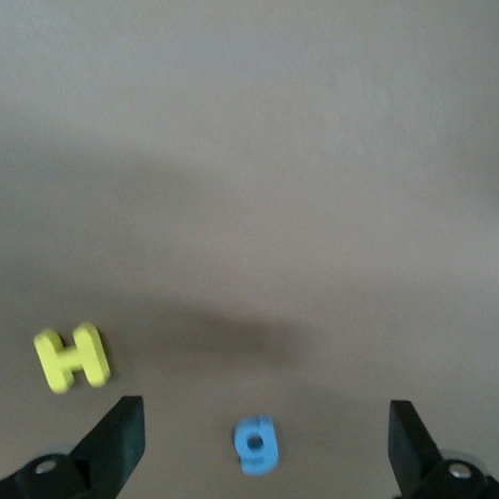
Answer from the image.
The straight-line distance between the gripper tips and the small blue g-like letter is 9 cm.
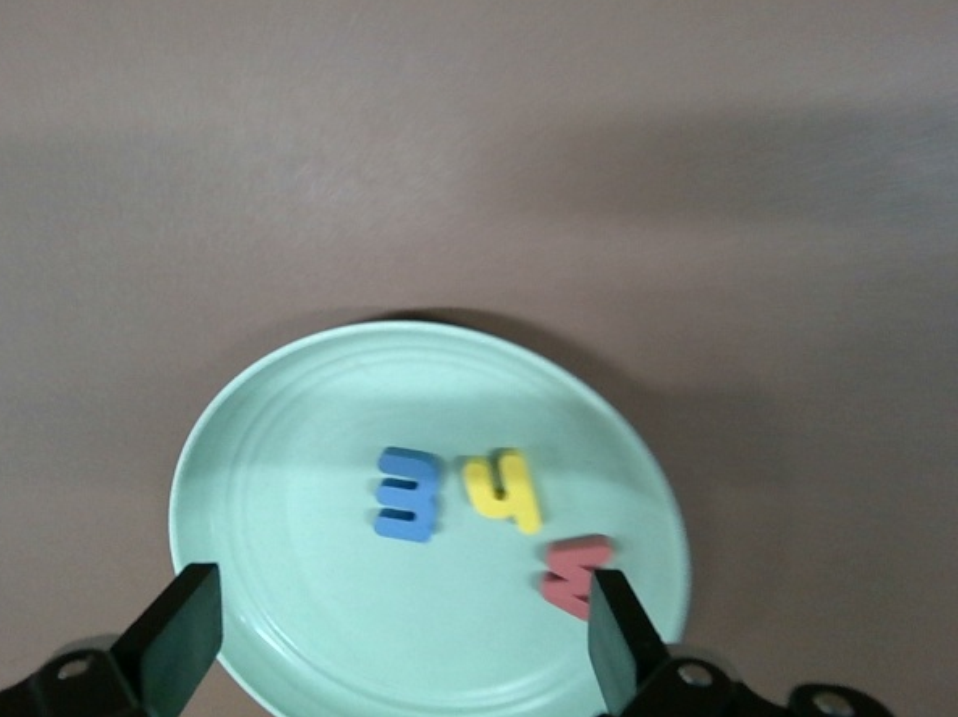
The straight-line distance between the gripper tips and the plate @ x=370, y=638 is 13 cm.
